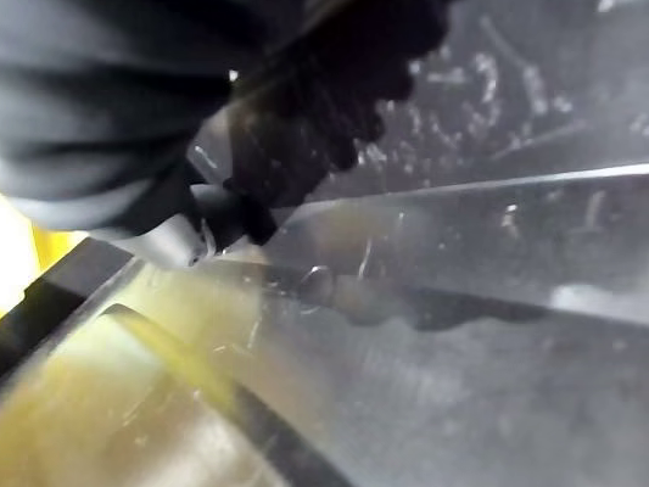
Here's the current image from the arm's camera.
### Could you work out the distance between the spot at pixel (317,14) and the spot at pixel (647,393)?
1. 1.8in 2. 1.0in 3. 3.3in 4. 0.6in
3.

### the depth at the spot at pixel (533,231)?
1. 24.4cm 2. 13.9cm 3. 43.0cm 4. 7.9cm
4.

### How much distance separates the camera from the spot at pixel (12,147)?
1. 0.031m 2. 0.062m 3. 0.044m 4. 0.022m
2.

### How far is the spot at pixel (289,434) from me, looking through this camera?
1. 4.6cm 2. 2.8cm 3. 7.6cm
3.

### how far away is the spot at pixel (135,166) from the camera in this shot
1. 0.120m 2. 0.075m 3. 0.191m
2.

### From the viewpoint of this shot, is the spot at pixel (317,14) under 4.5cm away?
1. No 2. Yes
1.

